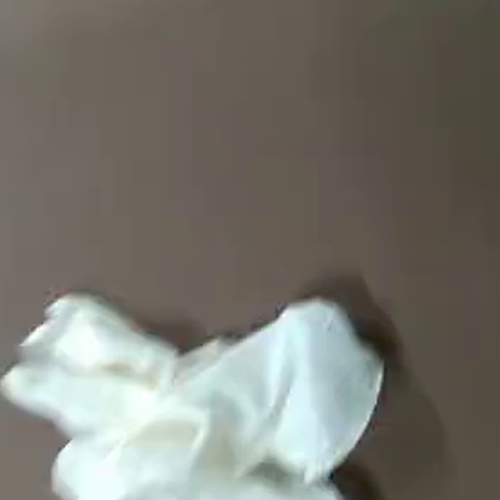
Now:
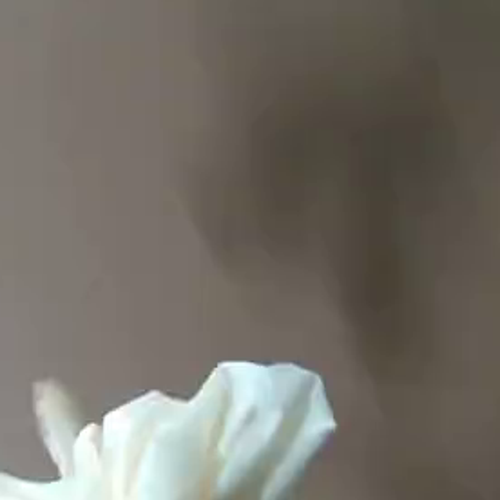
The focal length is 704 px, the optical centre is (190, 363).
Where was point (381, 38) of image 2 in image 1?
[307, 236]
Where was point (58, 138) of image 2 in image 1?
[29, 320]
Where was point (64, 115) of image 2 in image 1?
[35, 301]
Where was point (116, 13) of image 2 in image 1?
[82, 220]
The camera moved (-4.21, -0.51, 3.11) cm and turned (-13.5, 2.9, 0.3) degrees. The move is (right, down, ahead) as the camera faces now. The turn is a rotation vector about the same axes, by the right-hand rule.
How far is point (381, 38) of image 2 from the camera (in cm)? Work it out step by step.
In image 1: (307, 236)
Lens distortion: small
Corrected for the turn = (307, 236) rotated by (13.5, -2.9, -0.3) degrees = (277, 55)
Shift in x = 277 − 381 = -104 px
Pixels from centre = 277 − 190 = 87 px
Depth = (focal length × move right − pixels from centre × move ahead) ÷ shift = (704 × (-4.21) − 87 × 3.11) ÷ (-104) = (-2963.84 − 270.57) ÷ (-104) = -3234.41 ÷ (-104) = 31.1 cm
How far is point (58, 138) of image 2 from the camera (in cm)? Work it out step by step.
In image 1: (29, 320)
Lens distortion: small
Corrected for the turn = (29, 320) rotated by (13.5, -2.9, -0.3) degrees = (-18, 147)
Shift in x = -18 − 58 = -76 px
Pixels from centre = -18 − 190 = -208 px
Depth = (focal length × move right − pixels from centre × move ahead) ÷ shift = (704 × (-4.21) − (-208) × 3.11) ÷ (-76) = (-2963.84 − (-646.88)) ÷ (-76) = -2316.96 ÷ (-76) = 30.5 cm
